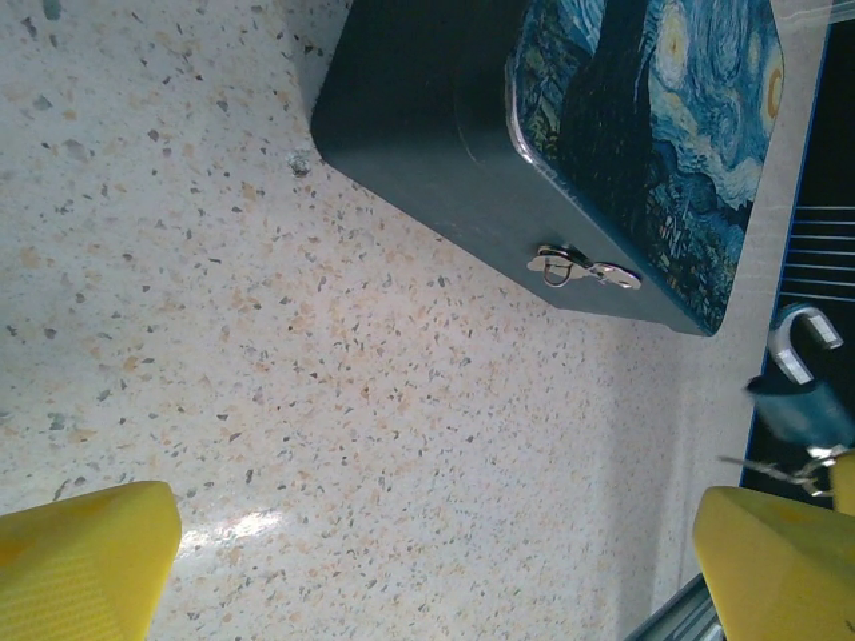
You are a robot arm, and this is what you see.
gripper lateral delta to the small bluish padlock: 12.4 cm to the right.
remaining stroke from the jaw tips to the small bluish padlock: 7.7 cm.
